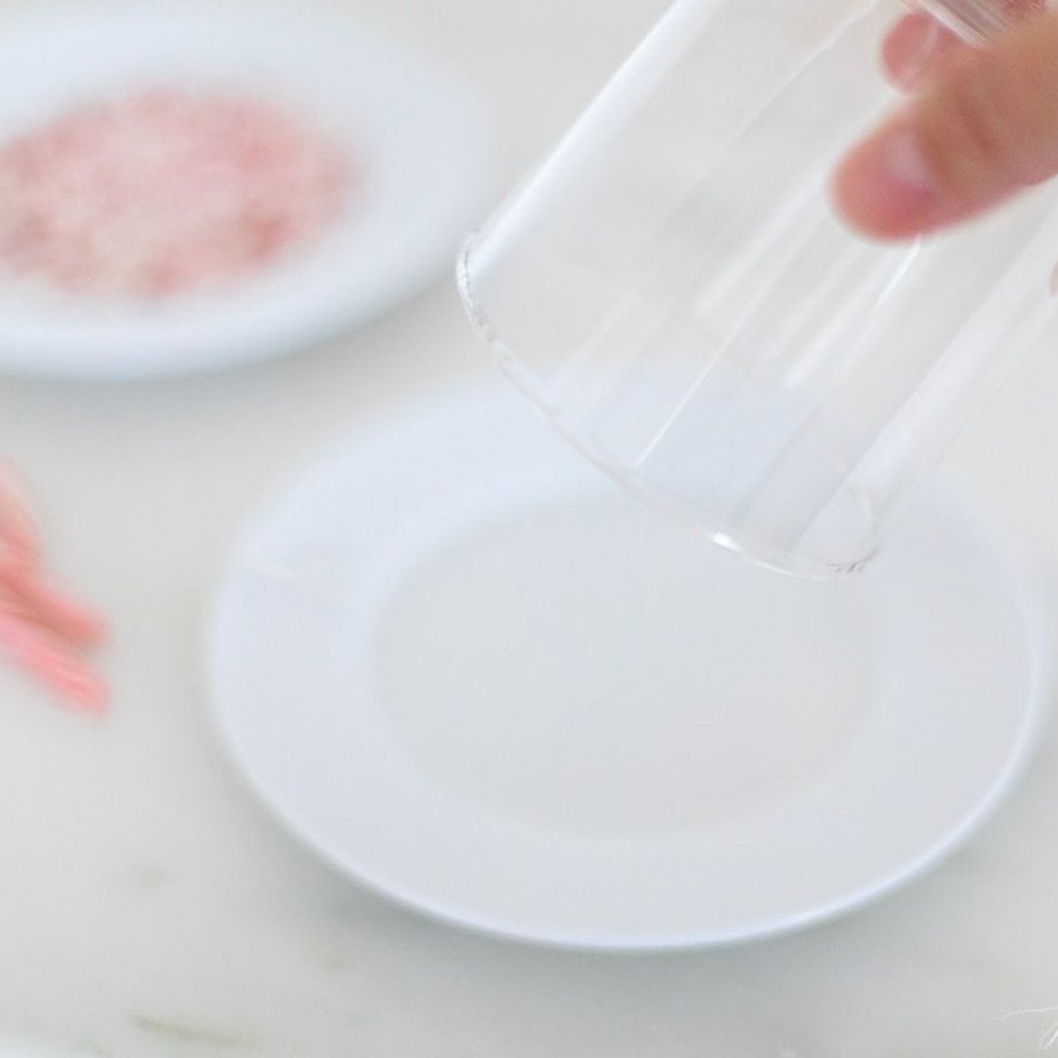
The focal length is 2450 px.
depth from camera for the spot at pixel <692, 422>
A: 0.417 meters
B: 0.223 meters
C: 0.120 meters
A: 0.417 meters
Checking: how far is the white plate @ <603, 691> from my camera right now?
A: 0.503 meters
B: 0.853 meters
A: 0.503 meters
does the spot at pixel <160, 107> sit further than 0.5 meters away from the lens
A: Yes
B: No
A: Yes
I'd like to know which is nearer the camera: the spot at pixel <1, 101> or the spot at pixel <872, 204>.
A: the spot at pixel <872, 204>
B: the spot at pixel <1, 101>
A: the spot at pixel <872, 204>
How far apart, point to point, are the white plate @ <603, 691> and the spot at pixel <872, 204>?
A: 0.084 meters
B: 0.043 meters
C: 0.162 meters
C: 0.162 meters
